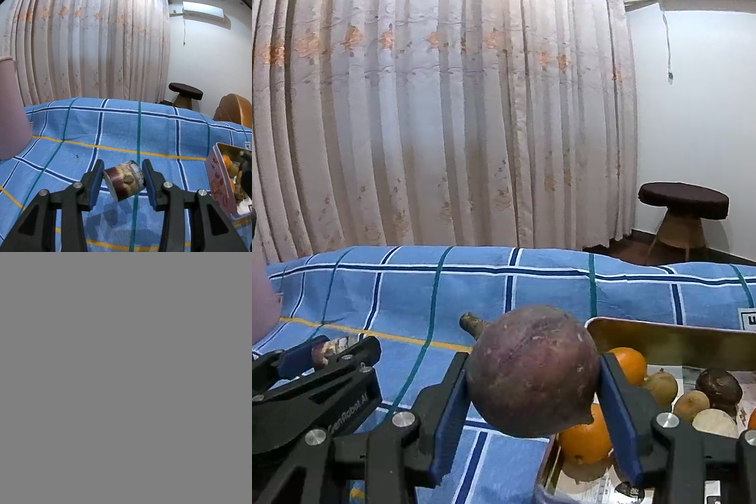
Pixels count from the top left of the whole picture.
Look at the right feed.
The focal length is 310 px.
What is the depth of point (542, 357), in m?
0.097
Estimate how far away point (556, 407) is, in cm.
9.5
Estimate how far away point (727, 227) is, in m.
2.025
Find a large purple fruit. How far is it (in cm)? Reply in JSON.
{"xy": [533, 379], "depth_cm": 9.5}
